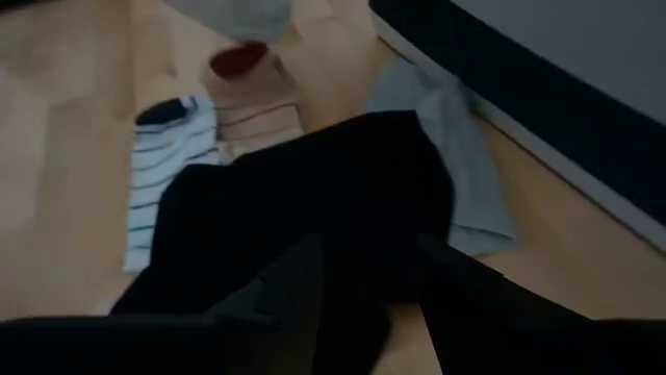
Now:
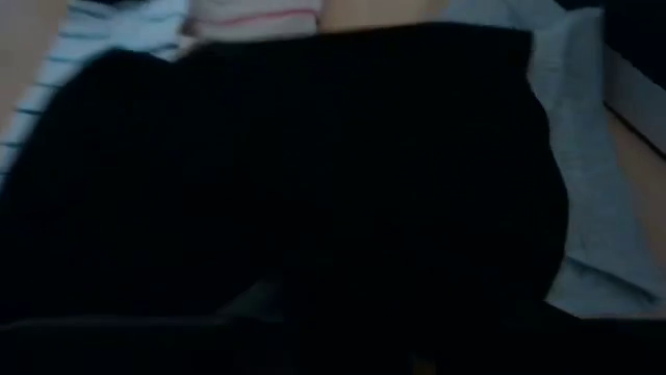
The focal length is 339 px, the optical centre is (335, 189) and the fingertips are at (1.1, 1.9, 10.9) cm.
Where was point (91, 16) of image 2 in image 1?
[150, 134]
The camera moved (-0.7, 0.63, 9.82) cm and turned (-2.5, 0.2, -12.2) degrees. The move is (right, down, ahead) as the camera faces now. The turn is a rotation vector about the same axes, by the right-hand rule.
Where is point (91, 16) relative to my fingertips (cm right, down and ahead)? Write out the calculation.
In image 1: (150, 134)
Lens distortion: small
Corrected for the turn = (150, 134) rotated by (2.5, -0.2, 12.2) degrees = (164, 80)
Parallax in x = 164 - 91 = 73 px
Pixels from centre = 164 - 335 = -171 px
Depth = (focal length × move right - pixels from centre × move ahead) / parallax = (339 × (-0.7) - (-171) × 9.82) / 73 = (-237.3 - (-1679.22)) / 73 = 1441.92 / 73 = 19.8 cm
Right of the camera ≈ -14.5 cm
Down from the camera ≈ -10.3 cm
From the fingertips = (right, down, depth) - fingertips = (-14.5, -10.3, 19.8) - (1.1, 1.9, 10.9) = (-15.6, -12.2, 8.9) cm
Between the fingers? no
